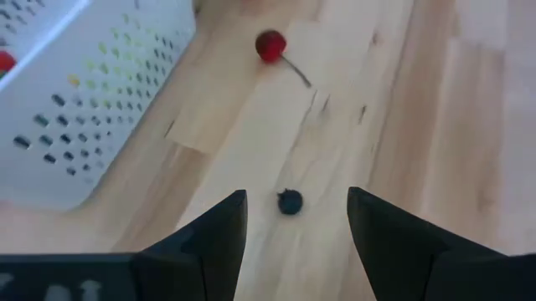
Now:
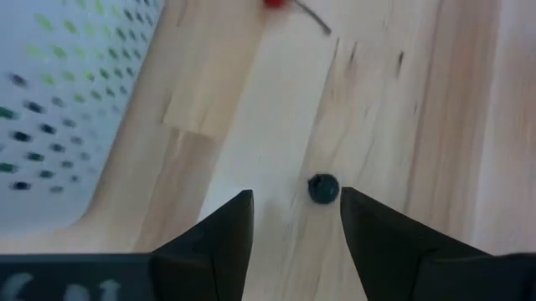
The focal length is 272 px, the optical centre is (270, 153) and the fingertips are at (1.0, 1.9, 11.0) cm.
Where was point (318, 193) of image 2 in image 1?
[285, 205]
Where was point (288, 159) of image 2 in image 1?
[264, 176]
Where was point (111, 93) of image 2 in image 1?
[130, 106]
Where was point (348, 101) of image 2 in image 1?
[319, 138]
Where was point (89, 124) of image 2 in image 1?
[107, 126]
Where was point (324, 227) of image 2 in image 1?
[289, 234]
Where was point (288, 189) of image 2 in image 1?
[261, 201]
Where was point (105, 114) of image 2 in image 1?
[122, 121]
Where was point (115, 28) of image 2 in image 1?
[144, 60]
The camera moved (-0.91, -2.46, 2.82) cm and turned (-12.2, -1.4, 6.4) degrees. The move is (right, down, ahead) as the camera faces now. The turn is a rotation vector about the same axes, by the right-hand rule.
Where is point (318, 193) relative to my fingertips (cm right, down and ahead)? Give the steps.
Match in image 1: (285, 205)
Lens distortion: small
Corrected for the turn = (285, 205) rotated by (12.2, 1.4, -6.4) degrees = (294, 144)
Disparity in y = 144 - 193 = -49 px
Pixels from centre = 144 - 153 = -9 px
Depth = (focal length * move down - pixels from centre * move ahead) / disparity = (272 * (-2.46) - (-9) * 2.82) / (-49) = (-669.12 - (-25.38)) / (-49) = -643.74 / (-49) = 13.1 cm
Right of the camera = (x - centre x) * depth / focal length = (318 - 270) * 13.1 / 272 = 2.3 cm
Down from the camera = (y - centre y) * depth / focal length = (193 - 153) * 13.1 / 272 = 1.9 cm
From the fingertips = (right, down, depth) - fingertips = (2.3, 1.9, 13.1) - (1.0, 1.9, 11.0) = (1.3, 0.0, 2.1) cm
Between the fingers? no
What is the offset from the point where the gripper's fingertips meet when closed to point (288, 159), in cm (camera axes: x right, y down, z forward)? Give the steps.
Match in image 1: (264, 176)
Lens distortion: small
Corrected for the turn = (264, 176) rotated by (12.2, 1.4, -6.4) degrees = (270, 118)
Disparity in y = 118 - 159 = -41 px
Pixels from centre = 118 - 153 = -35 px
Depth = (focal length * move down - pixels from centre * move ahead) / disparity = (272 * (-2.46) - (-35) * 2.82) / (-41) = (-669.12 - (-98.7)) / (-41) = -570.42 / (-41) = 13.9 cm
Right of the camera = (x - centre x) * depth / focal length = (288 - 270) * 13.9 / 272 = 0.9 cm
Down from the camera = (y - centre y) * depth / focal length = (159 - 153) * 13.9 / 272 = 0.3 cm
From the fingertips = (right, down, depth) - fingertips = (0.9, 0.3, 13.9) - (1.0, 1.9, 11.0) = (-0.1, -1.6, 2.9) cm
Between the fingers? no
